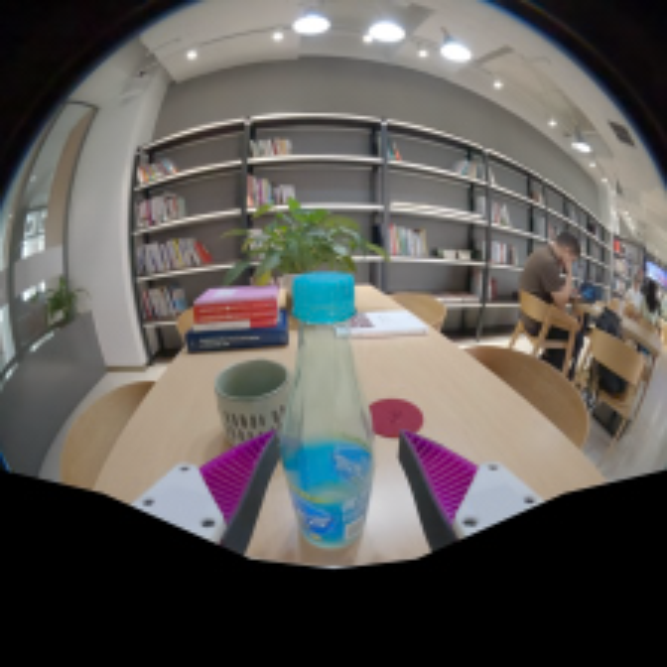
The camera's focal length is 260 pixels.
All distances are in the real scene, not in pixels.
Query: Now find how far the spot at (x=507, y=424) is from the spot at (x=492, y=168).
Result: Around 3.09 metres, point to point.
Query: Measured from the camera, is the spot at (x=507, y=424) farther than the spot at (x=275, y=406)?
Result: Yes
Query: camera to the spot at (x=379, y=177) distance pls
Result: Around 2.02 metres.
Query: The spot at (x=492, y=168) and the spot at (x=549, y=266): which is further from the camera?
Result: That would be the spot at (x=492, y=168).
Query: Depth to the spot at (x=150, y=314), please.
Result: 2.00 metres, roughly.
